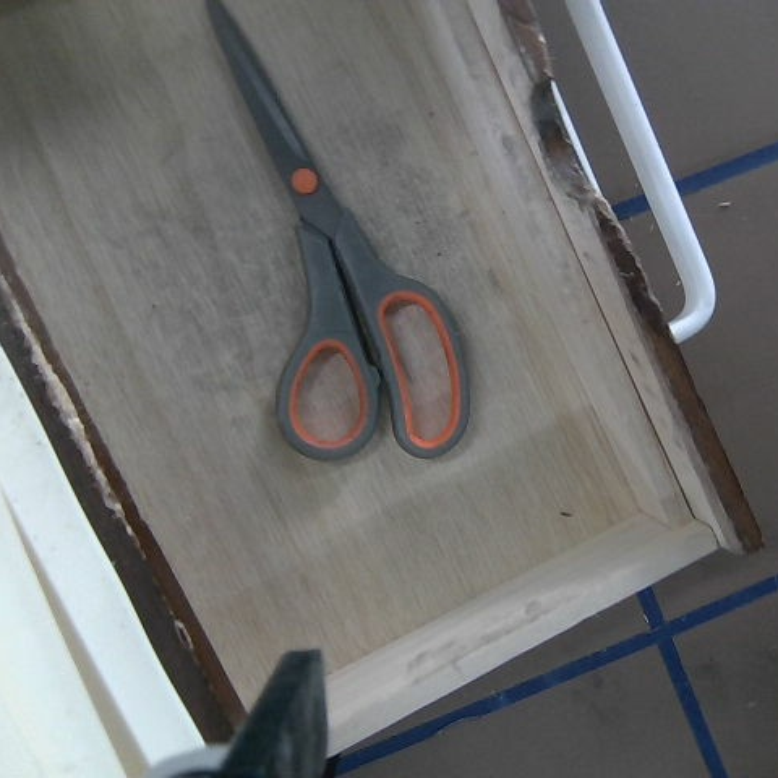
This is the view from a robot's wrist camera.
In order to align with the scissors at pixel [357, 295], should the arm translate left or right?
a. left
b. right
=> a. left
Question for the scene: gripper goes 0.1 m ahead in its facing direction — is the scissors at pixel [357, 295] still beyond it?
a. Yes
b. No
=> a. Yes
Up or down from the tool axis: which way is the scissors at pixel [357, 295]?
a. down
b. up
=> b. up
